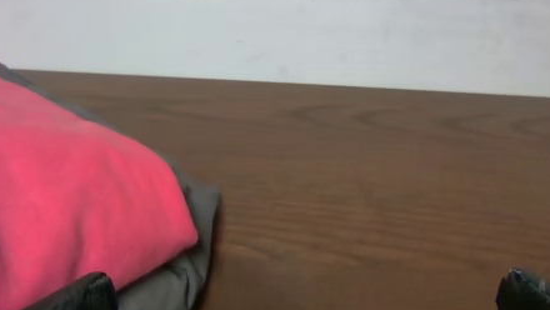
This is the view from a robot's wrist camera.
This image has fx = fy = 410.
### How far ahead of the fingertips is the cloth at <40, 195>, measured along the gripper's pointing direction?
91 mm

### Based on this wrist cam shot, is the cloth at <40, 195> left of where the TCP is now?
Yes

